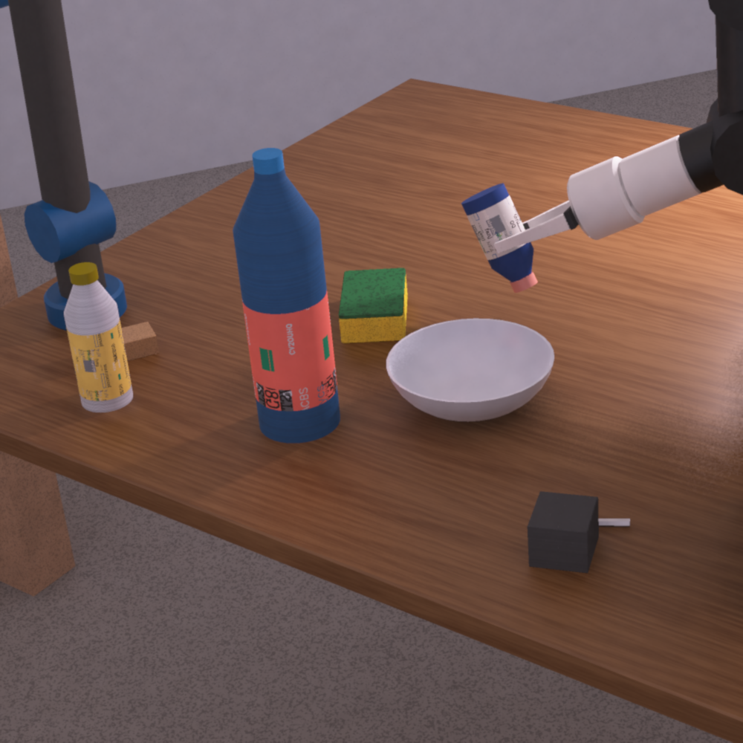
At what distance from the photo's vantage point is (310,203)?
227.2cm

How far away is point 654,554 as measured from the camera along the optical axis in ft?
4.99

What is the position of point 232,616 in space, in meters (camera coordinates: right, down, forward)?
(-0.253, 0.445, 2.988)

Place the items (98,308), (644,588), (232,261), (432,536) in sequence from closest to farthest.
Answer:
(644,588) < (432,536) < (98,308) < (232,261)

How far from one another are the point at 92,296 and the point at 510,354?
0.46 m

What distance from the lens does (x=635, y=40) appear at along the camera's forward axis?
5054 mm

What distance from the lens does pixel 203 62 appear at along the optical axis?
466.8cm

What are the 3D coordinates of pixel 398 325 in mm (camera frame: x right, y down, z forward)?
(31, -54, 1900)

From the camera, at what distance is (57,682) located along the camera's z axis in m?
2.87

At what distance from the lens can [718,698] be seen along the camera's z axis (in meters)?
1.35

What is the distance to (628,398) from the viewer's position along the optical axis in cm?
176.1

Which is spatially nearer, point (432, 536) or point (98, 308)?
point (432, 536)

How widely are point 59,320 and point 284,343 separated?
432mm

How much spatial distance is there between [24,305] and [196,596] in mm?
1103

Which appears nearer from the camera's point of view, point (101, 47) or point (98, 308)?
point (98, 308)

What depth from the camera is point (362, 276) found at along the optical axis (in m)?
1.98

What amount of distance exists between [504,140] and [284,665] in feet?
3.35
